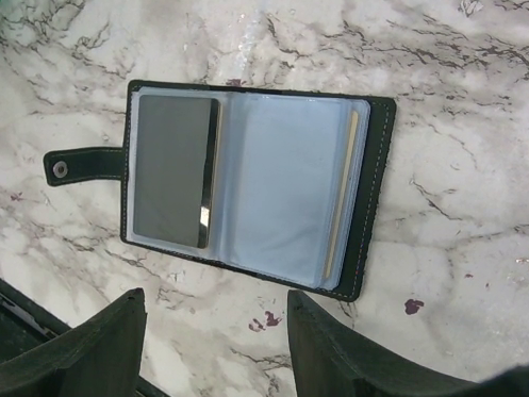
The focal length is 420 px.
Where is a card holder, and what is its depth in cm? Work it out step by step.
Position in the image: (252, 181)
Opposite edges: (230, 268), (263, 91)
Size in pixels = sqrt((263 - 230)^2 + (268 - 91)^2) = 180 px
Actual size ≈ 9.9 cm
Distance from the camera = focal length * actual size / size in pixels = 420 * 9.9 / 180 = 23.1 cm
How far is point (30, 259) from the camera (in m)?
0.33
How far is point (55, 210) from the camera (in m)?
0.31
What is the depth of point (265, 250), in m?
0.23
